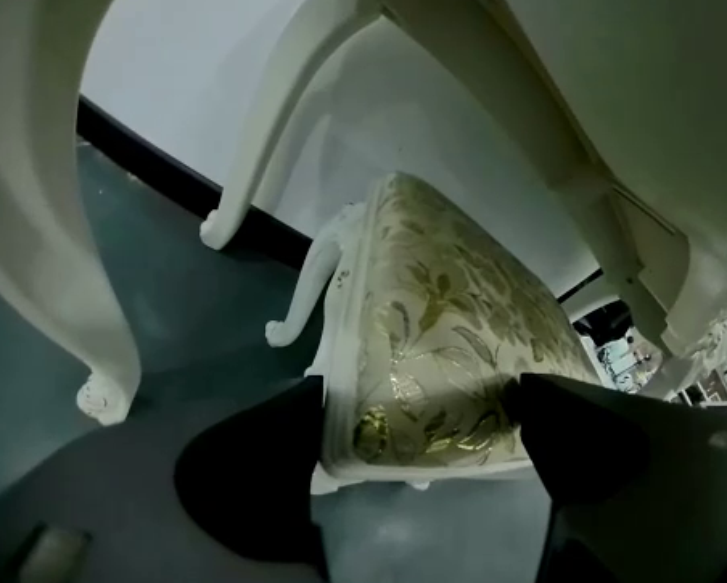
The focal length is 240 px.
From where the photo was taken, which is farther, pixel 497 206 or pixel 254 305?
pixel 254 305

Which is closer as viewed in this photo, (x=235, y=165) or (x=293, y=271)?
(x=235, y=165)

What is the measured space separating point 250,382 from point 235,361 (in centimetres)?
4.8

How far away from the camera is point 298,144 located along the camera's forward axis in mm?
425

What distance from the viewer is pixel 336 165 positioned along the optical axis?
450 millimetres

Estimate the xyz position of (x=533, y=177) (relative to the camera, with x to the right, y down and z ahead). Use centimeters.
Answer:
(35.8, -24.6, 40.4)

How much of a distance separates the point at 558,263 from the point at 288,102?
77.0cm

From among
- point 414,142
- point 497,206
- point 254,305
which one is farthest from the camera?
point 254,305

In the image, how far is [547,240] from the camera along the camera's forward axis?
0.51 meters

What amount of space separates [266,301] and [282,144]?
0.34 metres

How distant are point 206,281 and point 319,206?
29.0 cm

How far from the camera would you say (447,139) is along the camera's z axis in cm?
38.3

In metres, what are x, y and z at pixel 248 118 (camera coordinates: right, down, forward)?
(-0.189, -0.255, 0.317)

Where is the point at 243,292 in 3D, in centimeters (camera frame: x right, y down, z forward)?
(-26.9, 0.5, 54.4)

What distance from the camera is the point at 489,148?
0.38 meters

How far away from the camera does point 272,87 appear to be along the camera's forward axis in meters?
0.28

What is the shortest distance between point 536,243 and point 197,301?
0.81m

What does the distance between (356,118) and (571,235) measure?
2.011 feet

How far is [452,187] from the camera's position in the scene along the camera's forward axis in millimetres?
454

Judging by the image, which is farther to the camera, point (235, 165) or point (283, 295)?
point (283, 295)

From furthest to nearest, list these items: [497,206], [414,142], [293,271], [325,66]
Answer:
[293,271], [497,206], [414,142], [325,66]

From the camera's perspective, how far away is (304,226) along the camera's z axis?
563 mm

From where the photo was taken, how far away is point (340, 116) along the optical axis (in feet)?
1.25
